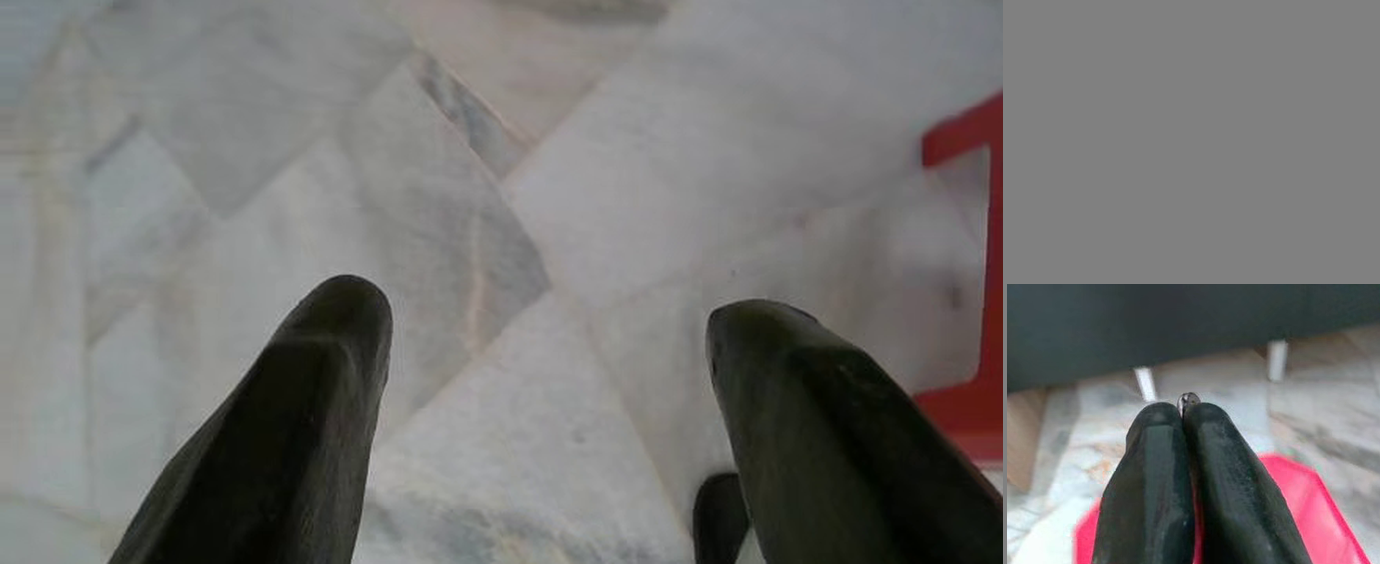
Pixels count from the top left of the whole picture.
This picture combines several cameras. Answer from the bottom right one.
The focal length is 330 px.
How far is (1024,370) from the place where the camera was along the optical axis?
2.515 feet

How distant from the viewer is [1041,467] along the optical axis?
908 mm

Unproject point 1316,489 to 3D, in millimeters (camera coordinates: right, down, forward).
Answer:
(121, 64, 340)

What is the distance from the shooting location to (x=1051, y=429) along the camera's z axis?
0.991 metres

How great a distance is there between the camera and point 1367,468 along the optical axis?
832 millimetres

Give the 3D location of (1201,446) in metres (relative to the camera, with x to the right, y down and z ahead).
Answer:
(0.002, 0.005, 0.071)

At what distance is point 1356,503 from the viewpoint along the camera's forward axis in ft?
2.556

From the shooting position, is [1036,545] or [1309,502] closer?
[1309,502]

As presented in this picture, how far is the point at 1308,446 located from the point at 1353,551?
599 millimetres

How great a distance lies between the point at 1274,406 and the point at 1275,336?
21.5 centimetres

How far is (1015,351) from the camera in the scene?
28.58 inches

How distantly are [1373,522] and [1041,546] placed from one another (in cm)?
74.8

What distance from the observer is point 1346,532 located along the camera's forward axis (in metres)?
0.310

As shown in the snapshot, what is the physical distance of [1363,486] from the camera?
2.641 feet

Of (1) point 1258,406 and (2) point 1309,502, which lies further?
(1) point 1258,406

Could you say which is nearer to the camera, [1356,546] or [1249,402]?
[1356,546]

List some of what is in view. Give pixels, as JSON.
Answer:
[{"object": "keys", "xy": [1188, 399]}]

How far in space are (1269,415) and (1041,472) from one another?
2.144 feet
